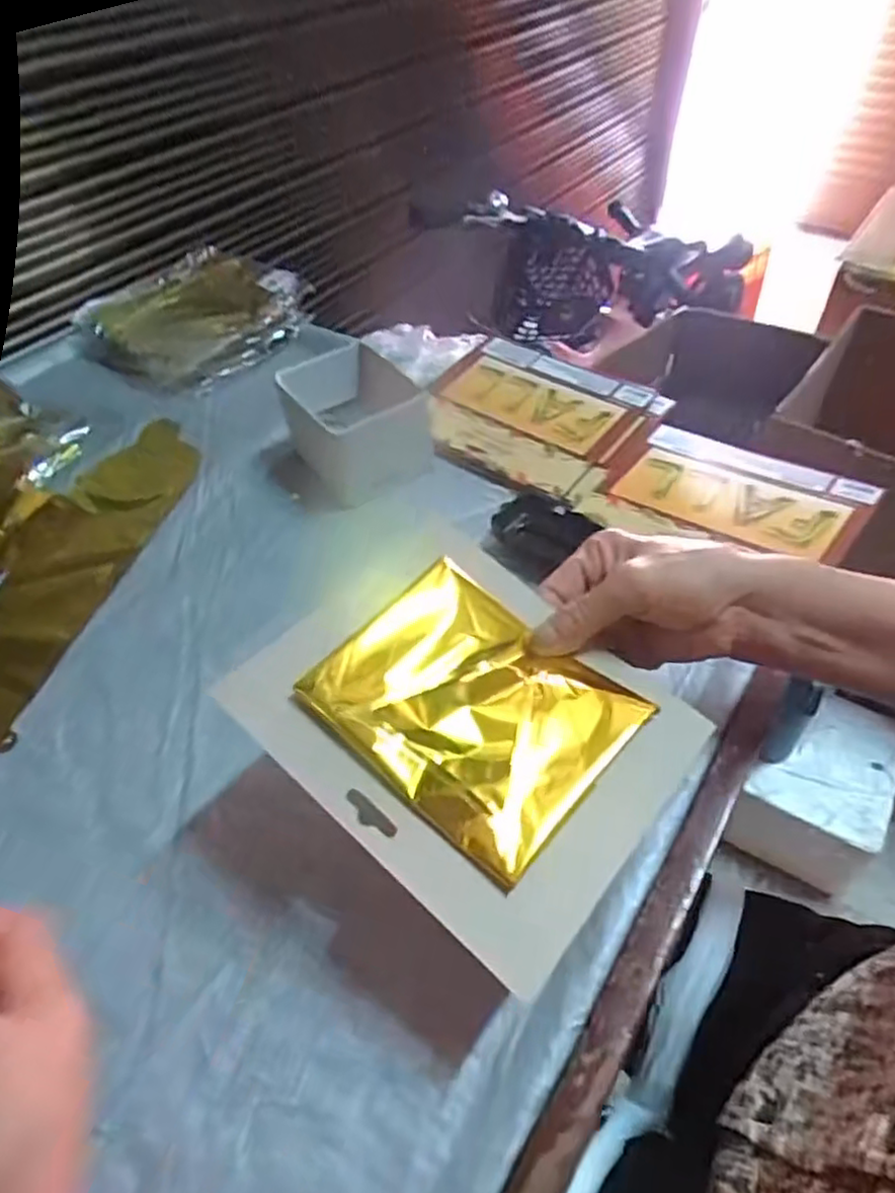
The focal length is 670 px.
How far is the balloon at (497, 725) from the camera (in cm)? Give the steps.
Endpoints: (365, 623), (583, 799)
True span ~ 13.8 cm
Span in the image = sqrt((583 - 365)**2 + (799 - 623)**2) = 280 px
Distance from the camera = focal length * true span / span in the image = 670 * 13.8 / 280 = 33.0 cm
